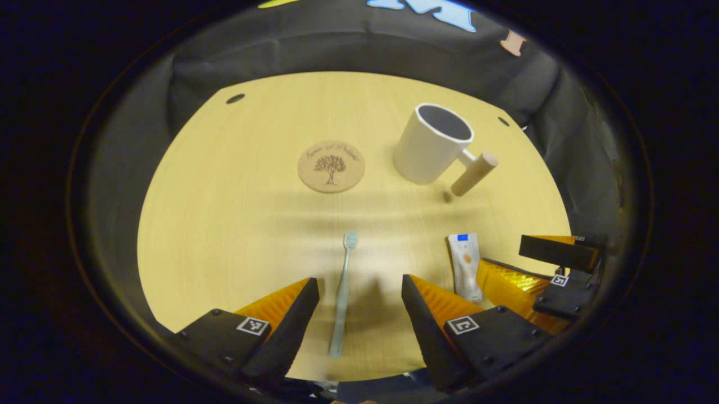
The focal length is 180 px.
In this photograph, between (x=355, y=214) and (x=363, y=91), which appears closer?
(x=355, y=214)

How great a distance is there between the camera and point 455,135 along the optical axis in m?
0.204

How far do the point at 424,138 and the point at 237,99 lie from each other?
47.2cm

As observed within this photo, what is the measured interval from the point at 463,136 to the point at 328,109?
247 mm

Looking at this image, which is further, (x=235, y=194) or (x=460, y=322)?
(x=235, y=194)

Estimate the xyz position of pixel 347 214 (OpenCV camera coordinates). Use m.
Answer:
(-0.015, 0.009, 0.210)

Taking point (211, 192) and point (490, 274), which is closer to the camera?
point (490, 274)

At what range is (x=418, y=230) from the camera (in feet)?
0.701

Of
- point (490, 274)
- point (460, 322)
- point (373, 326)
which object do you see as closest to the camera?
point (460, 322)

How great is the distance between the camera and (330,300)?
0.541 feet

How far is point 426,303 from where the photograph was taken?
0.322 feet

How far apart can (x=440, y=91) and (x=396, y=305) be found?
25.61 inches

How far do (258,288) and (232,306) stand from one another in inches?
1.96

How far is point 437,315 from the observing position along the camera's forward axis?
3.22 inches

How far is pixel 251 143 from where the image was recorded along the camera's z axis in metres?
0.240

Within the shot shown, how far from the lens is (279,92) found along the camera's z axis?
31.2 cm

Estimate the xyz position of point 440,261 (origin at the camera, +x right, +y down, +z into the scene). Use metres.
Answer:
(0.099, 0.076, 0.200)

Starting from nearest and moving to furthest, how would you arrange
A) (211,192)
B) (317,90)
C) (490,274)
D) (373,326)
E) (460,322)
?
(460,322) → (490,274) → (373,326) → (211,192) → (317,90)

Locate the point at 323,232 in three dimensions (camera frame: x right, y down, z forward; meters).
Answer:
(-0.041, 0.031, 0.196)

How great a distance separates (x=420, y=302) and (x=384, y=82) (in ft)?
1.793

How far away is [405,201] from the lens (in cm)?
22.9

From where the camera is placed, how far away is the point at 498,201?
25.9 cm

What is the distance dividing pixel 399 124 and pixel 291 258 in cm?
30.4
